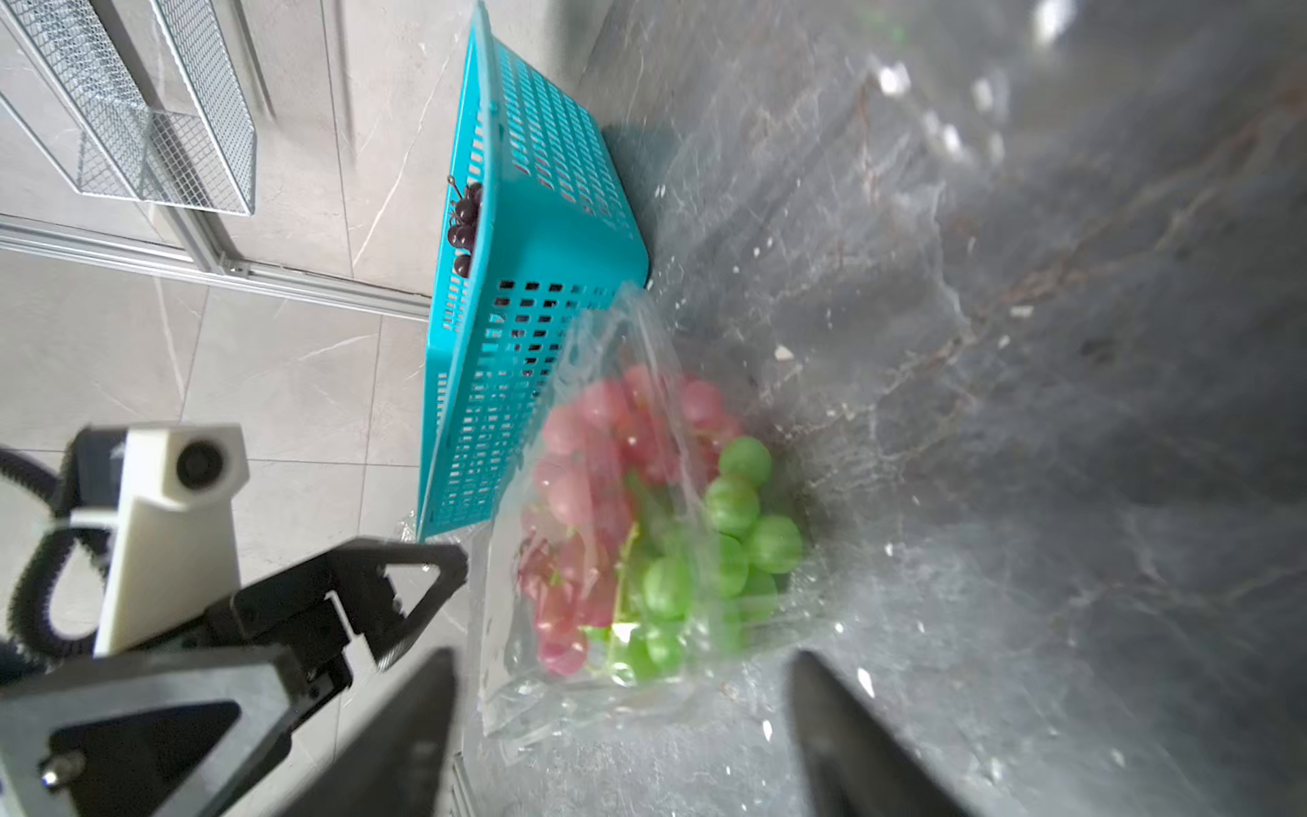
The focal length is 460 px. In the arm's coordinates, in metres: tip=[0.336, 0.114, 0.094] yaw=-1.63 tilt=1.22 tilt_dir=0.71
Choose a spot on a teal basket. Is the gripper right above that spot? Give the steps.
Teal basket: at (560, 248)
Going straight down, the gripper lands at: (894, 638)
Error right in the picture ≈ -0.104 m
Error up in the picture ≈ 0.160 m
Picture right, in the arm's axes = (cos(yaw), sin(yaw)) = (cos(-1.63), sin(-1.63)) = (-0.059, -0.998)
Picture up, in the arm's axes = (-sin(yaw), cos(yaw)) = (0.998, -0.059)
Move = error right · picture right + error up · picture up = -0.104 · (-0.059, -0.998) + 0.160 · (0.998, -0.059) = (0.166, 0.094) m
Goal = tip + move = (0.336, 0.114) + (0.166, 0.094) = (0.502, 0.208) m
Distance to move = √(0.166² + 0.094²) = 0.191 m
Lined up (within 0.02 m)? 0.191 ≥ 0.02, so no
